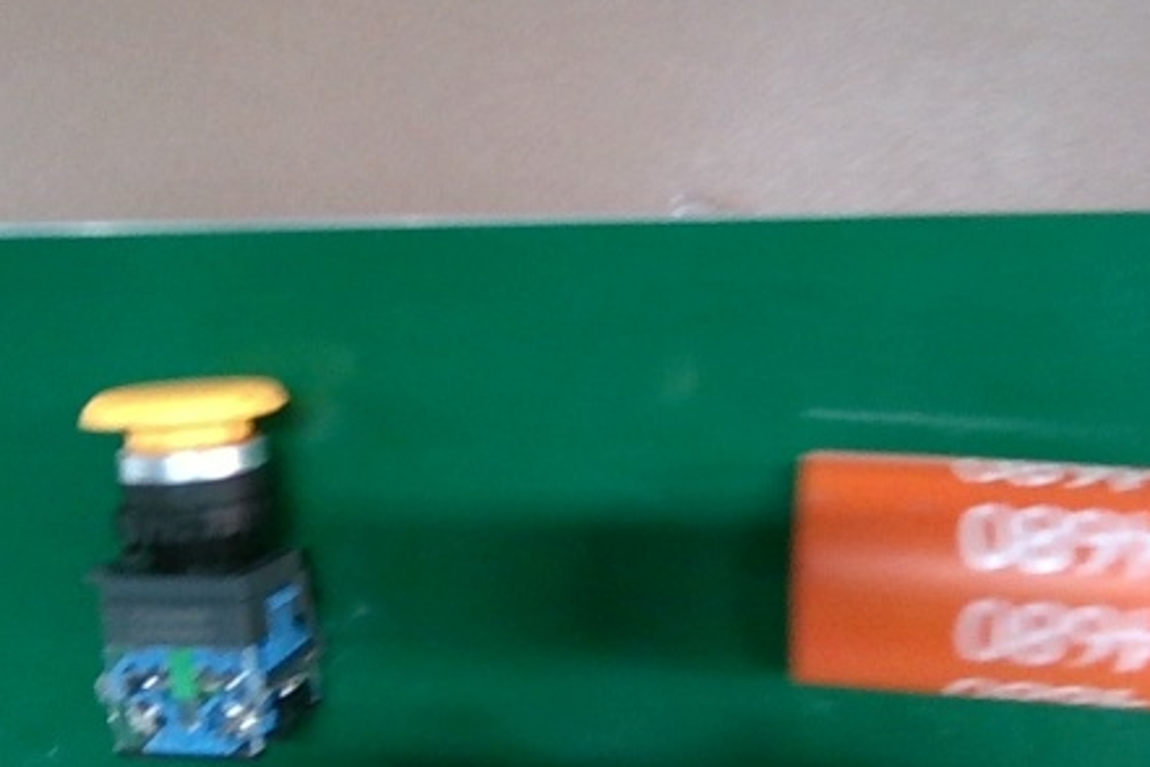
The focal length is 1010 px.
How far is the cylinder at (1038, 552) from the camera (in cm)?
18.7
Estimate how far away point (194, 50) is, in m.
0.294
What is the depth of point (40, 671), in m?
0.236
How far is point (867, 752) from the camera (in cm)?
21.5
